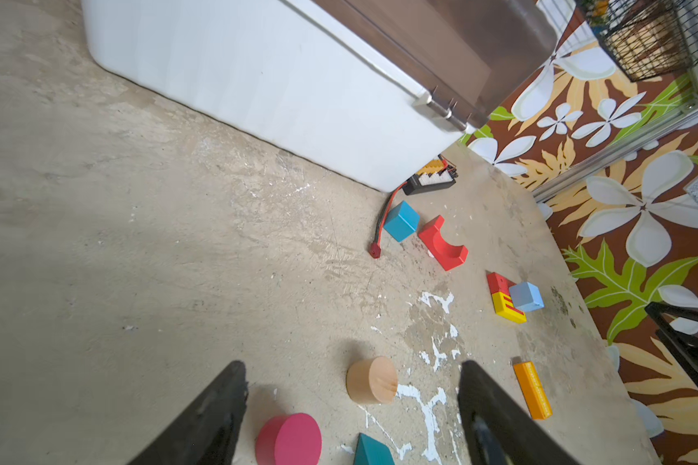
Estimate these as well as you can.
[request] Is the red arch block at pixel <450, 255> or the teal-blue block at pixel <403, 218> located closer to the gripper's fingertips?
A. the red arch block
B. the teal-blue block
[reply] B
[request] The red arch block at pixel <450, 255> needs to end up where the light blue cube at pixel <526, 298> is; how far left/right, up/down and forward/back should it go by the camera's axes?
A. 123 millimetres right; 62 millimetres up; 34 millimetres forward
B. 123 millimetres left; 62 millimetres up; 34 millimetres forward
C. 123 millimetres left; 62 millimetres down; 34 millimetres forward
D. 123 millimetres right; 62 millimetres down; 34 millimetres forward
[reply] D
